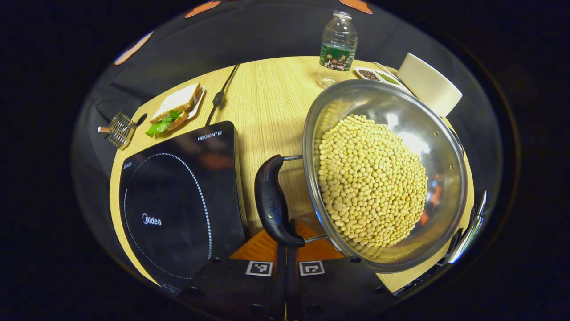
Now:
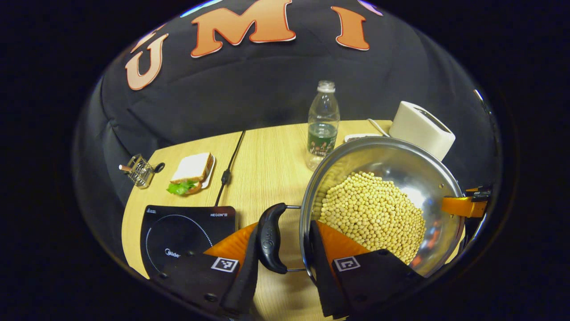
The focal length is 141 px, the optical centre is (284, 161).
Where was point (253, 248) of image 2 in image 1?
on the gripper
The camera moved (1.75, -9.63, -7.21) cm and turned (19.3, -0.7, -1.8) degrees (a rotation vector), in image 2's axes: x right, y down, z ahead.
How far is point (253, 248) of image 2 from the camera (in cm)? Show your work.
In image 1: it moves with the camera, so can't triangulate
Depth ≈ 9.0 cm
